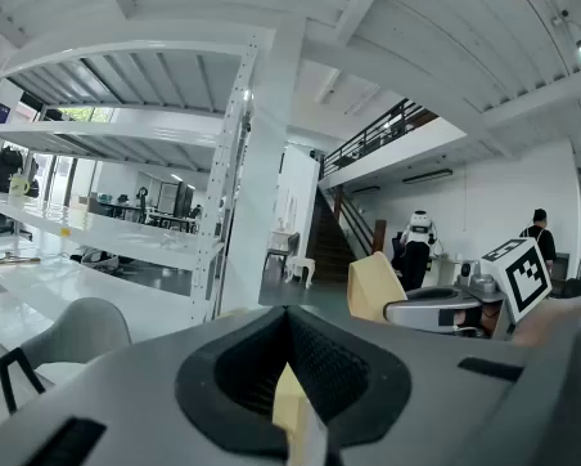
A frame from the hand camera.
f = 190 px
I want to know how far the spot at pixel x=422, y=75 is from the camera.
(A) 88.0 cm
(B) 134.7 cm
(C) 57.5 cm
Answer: B
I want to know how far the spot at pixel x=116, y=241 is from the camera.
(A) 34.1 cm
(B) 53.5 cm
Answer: B
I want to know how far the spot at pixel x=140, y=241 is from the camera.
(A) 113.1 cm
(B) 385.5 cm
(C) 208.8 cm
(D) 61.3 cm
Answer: D
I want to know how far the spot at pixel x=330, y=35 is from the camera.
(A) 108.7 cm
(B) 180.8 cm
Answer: A
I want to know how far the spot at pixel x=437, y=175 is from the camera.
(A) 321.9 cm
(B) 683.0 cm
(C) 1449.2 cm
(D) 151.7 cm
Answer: A
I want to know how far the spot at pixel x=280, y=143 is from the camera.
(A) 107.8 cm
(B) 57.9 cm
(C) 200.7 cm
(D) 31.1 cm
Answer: A
